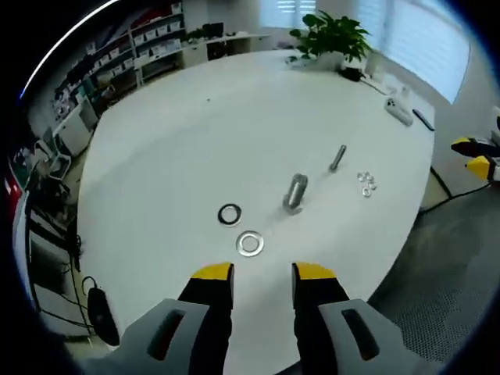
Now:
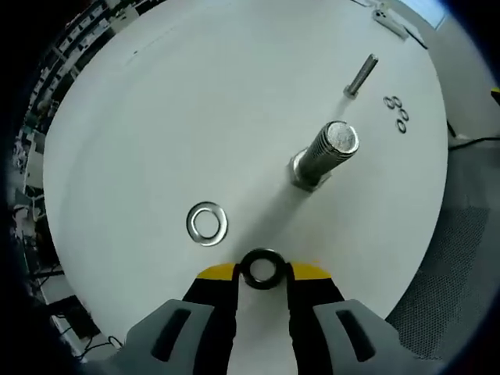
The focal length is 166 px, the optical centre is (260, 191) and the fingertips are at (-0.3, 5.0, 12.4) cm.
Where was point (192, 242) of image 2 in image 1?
[219, 224]
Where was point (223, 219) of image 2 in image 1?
[240, 215]
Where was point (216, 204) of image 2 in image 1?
[238, 206]
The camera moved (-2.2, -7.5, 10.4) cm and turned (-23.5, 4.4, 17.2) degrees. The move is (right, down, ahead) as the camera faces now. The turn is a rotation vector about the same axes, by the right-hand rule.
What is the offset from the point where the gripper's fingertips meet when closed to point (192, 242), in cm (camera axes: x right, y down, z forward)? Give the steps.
In image 1: (219, 224)
Lens distortion: small
Corrected for the turn = (219, 224) rotated by (23.5, -4.4, -17.2) degrees = (207, 169)
Disparity in y = 169 − 242 = -73 px
Pixels from centre = 169 − 191 = -22 px
Depth = (focal length × move down − pixels from centre × move ahead) ÷ disparity = (166 × (-7.5) − (-22) × 10.4) ÷ (-73) = (-1245 − (-228.8)) ÷ (-73) = -1016.2 ÷ (-73) = 13.9 cm
Right of the camera ≈ -6.3 cm
Down from the camera ≈ 4.7 cm
Offset = (right, down, depth) − fingertips = (-6.3, 4.7, 13.9) − (-0.3, 5.0, 12.4) = (-6.0, -0.3, 1.5) cm
Would closing now pinch that exact spot? no
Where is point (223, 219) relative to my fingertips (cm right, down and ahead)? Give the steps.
In image 1: (240, 215)
Lens distortion: small
Corrected for the turn = (240, 215) rotated by (23.5, -4.4, -17.2) degrees = (224, 154)
Disparity in y = 154 − 219 = -65 px
Pixels from centre = 154 − 191 = -37 px
Depth = (focal length × move down − pixels from centre × move ahead) ÷ disparity = (166 × (-7.5) − (-37) × 10.4) ÷ (-65) = (-1245 − (-384.8)) ÷ (-65) = -860.2 ÷ (-65) = 13.2 cm
Right of the camera ≈ -3.1 cm
Down from the camera ≈ 2.3 cm
Offset = (right, down, depth) − fingertips = (-3.1, 2.3, 13.2) − (-0.3, 5.0, 12.4) = (-2.8, -2.7, 0.8) cm
Would closing now pinch that exact spot? no
